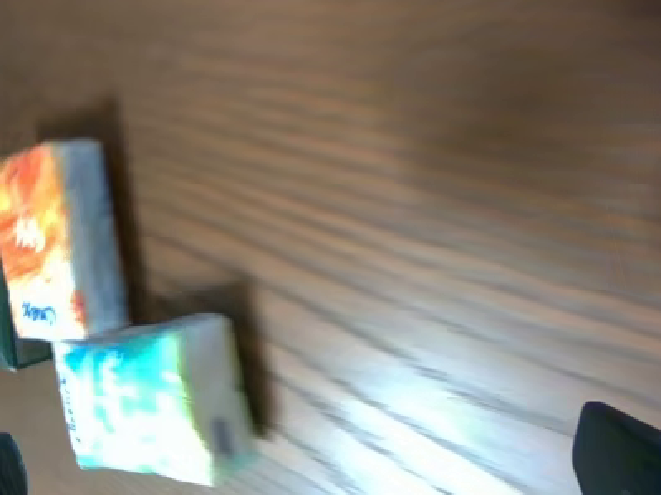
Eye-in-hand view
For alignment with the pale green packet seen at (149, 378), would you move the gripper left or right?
left
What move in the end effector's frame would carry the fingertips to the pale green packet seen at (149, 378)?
left 4.3 centimetres, down 3.2 centimetres and forward 6.9 centimetres
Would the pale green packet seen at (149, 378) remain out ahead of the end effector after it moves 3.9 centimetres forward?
yes
